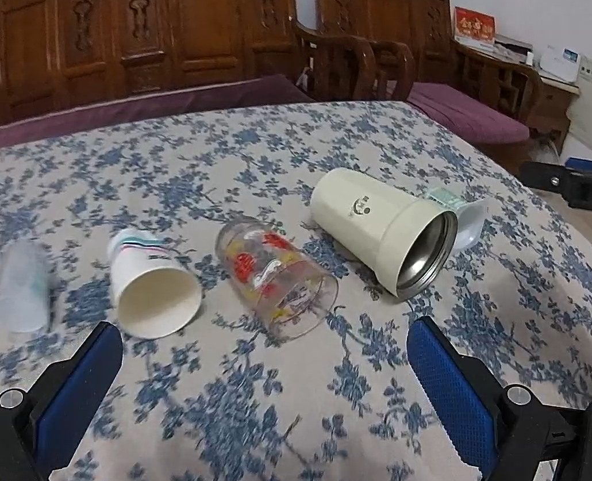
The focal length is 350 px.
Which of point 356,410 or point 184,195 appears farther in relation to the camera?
point 184,195

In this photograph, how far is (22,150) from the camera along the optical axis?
522mm

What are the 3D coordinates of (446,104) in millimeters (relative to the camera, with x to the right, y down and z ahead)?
(553, -478, 1126)

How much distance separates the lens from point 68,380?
74mm

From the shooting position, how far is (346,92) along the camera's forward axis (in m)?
0.919

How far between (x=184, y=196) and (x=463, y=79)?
151.1cm

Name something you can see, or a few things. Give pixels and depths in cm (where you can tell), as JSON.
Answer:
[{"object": "white paper cup", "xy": [152, 287], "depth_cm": 24.9}, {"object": "carved wooden bench", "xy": [175, 22], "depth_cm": 105.6}, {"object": "clear plastic cup", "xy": [21, 287]}, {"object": "printed glass", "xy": [276, 278]}, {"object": "flowered tablecloth", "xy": [244, 407], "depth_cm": 23.4}, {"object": "cream steel-lined tumbler", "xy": [382, 229], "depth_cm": 29.4}]

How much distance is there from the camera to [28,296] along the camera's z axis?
0.775 feet

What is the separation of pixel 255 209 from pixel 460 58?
4.951 ft

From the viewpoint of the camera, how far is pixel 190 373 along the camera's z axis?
250 millimetres

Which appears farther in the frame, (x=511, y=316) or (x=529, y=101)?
(x=529, y=101)

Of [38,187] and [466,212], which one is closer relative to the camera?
[466,212]

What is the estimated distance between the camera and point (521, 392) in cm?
7.1

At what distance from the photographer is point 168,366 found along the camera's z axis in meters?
0.251

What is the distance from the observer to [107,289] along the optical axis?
0.993 feet

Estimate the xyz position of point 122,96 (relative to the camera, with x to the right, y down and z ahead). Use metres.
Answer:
(-0.630, -0.526, 1.101)

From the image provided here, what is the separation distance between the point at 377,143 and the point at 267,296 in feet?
1.406

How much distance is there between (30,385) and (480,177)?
657 millimetres
